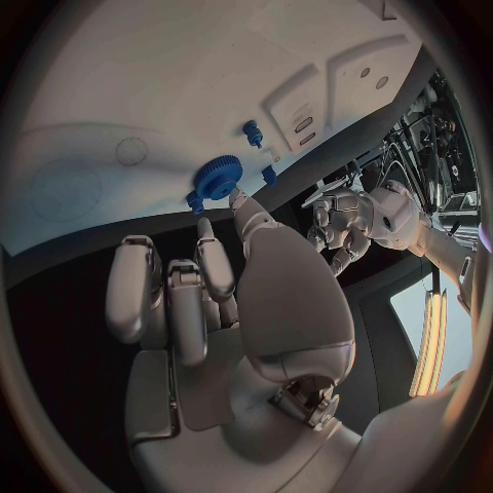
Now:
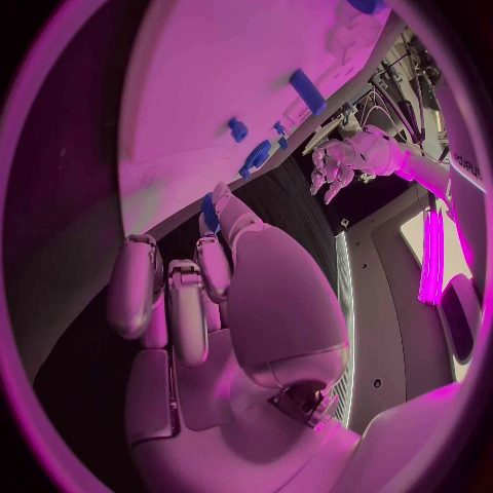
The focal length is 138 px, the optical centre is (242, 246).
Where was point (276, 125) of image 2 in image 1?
[252, 126]
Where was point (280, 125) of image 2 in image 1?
[261, 129]
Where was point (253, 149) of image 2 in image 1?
[207, 165]
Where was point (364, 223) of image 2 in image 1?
[352, 289]
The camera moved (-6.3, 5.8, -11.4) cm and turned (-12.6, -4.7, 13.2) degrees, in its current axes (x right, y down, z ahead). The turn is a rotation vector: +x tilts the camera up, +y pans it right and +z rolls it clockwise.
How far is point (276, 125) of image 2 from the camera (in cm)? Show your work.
Same point in image 1: (252, 126)
Lens distortion: too large to triangulate
Estimated depth ≈ 19.7 cm
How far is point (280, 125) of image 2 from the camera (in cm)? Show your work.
Same point in image 1: (261, 129)
Lens distortion: too large to triangulate
Estimated depth ≈ 20.0 cm
